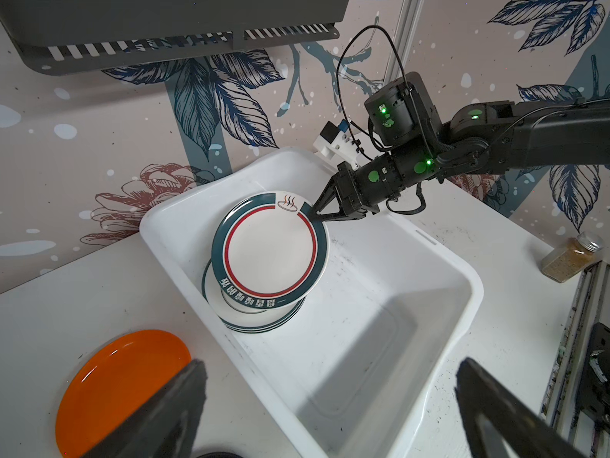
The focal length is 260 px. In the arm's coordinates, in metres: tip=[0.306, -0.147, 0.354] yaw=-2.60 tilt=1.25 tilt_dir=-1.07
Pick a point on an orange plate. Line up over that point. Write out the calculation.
Orange plate: pixel (123, 379)
Where the gripper would land: (303, 446)
Offset right in the picture ≈ -0.248 m
Offset up in the picture ≈ 0.081 m
Picture right, in the arm's axes = (cos(yaw), sin(yaw)) = (cos(-2.60), sin(-2.60)) = (-0.857, -0.516)
Picture up, in the arm's axes = (-sin(yaw), cos(yaw)) = (0.516, -0.857)
Move = offset right × picture right + offset up × picture up = -0.248 × (-0.857, -0.516) + 0.081 × (0.516, -0.857) = (0.254, 0.059) m
Target = tip + move = (0.306, -0.147) + (0.254, 0.059) = (0.560, -0.088) m
Distance to move = √(0.254² + 0.059²) = 0.261 m
Lined up before moving (within 0.02 m)? 0.261 ≥ 0.02, so no
